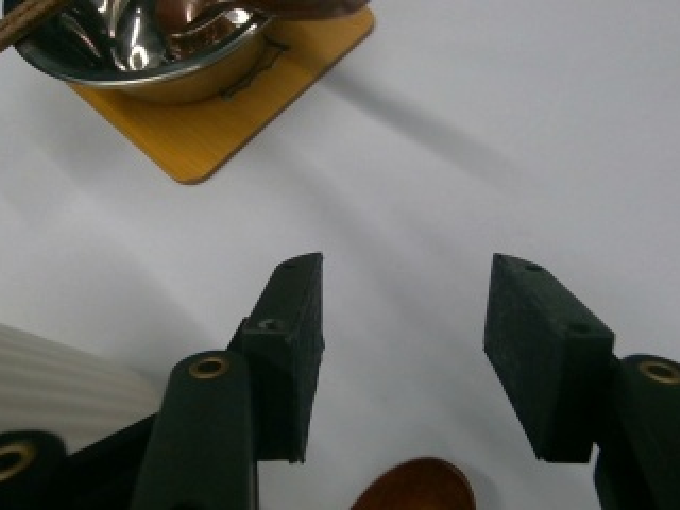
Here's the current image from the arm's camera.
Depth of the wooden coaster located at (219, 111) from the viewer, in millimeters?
approx. 237 mm

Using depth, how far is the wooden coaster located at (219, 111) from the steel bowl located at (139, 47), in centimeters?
approx. 6.5 cm

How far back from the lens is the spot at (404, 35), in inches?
approx. 9.8 in

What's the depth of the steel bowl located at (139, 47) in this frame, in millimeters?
approx. 255 mm

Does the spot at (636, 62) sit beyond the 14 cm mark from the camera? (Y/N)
Y

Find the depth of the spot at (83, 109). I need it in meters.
approx. 0.253 m

